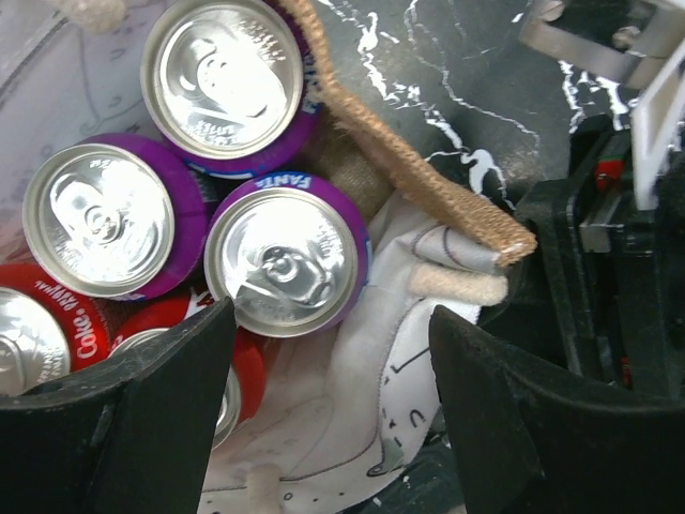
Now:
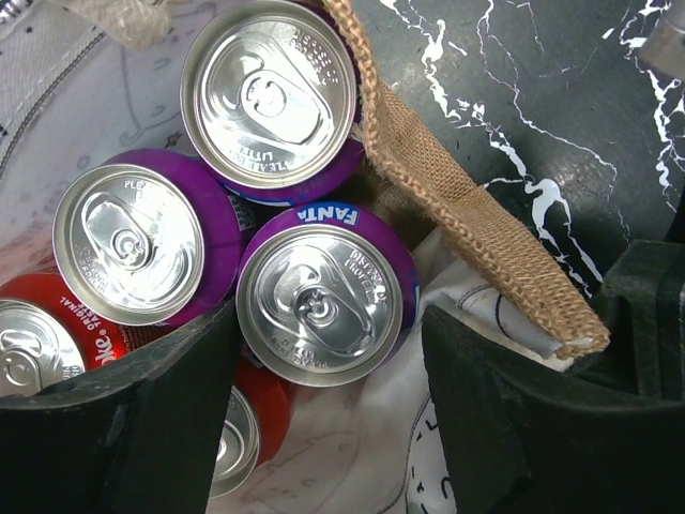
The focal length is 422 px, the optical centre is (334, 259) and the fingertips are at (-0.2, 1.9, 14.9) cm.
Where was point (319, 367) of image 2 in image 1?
[286, 320]
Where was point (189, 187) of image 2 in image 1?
[155, 164]
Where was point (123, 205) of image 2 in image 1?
[92, 183]
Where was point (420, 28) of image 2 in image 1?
[354, 20]
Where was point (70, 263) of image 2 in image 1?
[42, 245]
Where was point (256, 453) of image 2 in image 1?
[237, 410]
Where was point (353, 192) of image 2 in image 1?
[306, 168]
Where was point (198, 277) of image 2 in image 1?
[168, 247]
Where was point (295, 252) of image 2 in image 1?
[257, 215]
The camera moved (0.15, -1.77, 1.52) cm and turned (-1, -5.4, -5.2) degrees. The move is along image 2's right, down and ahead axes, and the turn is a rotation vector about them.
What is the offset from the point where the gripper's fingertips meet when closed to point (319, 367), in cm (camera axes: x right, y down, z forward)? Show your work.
In image 1: (286, 320)
Lens distortion: small
With the camera's turn undone = (286, 320) rotated by (1, 5.4, 5.2) degrees = (321, 309)
Disparity in y = 309 - 367 = -58 px
Pixels from centre = 309 - 259 = 50 px
Depth = (focal length * move down - pixels from centre * move ahead) / disparity = (422 * (-1.77) - 50 * 1.52) / (-58) = (-746.94 - 76) / (-58) = -822.94 / (-58) = 14.2 cm
Right of the camera = (x - centre x) * depth / focal length = (319 - 334) * 14.2 / 422 = -0.5 cm
Down from the camera = (y - centre y) * depth / focal length = (367 - 259) * 14.2 / 422 = 3.6 cm
Offset = (right, down, depth) - fingertips = (-0.5, 3.6, 14.2) - (-0.2, 1.9, 14.9) = (-0.3, 1.7, -0.7) cm
Would closing now pinch that exact spot? yes
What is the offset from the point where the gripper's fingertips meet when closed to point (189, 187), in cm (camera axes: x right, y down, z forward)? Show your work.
In image 1: (155, 164)
Lens distortion: small
With the camera's turn undone = (155, 164) rotated by (1, 5.4, 5.2) degrees = (209, 146)
Disparity in y = 146 - 187 = -41 px
Pixels from centre = 146 - 259 = -113 px
Depth = (focal length * move down - pixels from centre * move ahead) / disparity = (422 * (-1.77) - (-113) * 1.52) / (-41) = (-746.94 - (-171.76)) / (-41) = -575.18 / (-41) = 14.0 cm
Right of the camera = (x - centre x) * depth / focal length = (189 - 334) * 14.0 / 422 = -4.8 cm
Down from the camera = (y - centre y) * depth / focal length = (187 - 259) * 14.0 / 422 = -2.4 cm
Offset = (right, down, depth) - fingertips = (-4.8, -2.4, 14.0) - (-0.2, 1.9, 14.9) = (-4.6, -4.3, -0.9) cm
Would closing now pinch that exact spot? no
